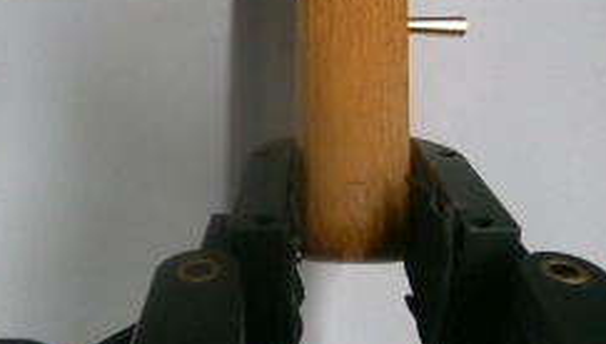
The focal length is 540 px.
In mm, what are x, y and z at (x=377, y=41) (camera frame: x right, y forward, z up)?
(14, 98, 24)

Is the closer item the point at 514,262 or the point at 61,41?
the point at 514,262

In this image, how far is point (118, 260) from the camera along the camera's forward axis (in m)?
0.173

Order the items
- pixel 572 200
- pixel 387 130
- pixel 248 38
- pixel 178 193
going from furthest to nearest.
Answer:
pixel 572 200 → pixel 248 38 → pixel 178 193 → pixel 387 130

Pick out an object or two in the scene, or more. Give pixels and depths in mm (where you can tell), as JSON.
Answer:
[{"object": "board", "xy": [352, 51], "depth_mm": 97}, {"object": "pin", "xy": [437, 23]}]

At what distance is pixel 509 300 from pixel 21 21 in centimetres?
15.7

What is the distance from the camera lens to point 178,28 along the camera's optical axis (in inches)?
7.56

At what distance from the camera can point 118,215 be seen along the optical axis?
174 mm

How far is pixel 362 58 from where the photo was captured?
97 millimetres

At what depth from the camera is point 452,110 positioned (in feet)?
0.899

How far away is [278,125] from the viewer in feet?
0.699

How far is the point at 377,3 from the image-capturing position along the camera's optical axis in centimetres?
9.8

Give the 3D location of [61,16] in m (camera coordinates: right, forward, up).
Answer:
(-0.076, 0.169, 0.049)

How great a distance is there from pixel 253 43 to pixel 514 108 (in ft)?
0.555

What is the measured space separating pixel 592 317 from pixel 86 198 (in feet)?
0.483

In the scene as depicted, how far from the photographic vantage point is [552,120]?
0.327m

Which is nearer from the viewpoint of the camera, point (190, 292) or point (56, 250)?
point (190, 292)
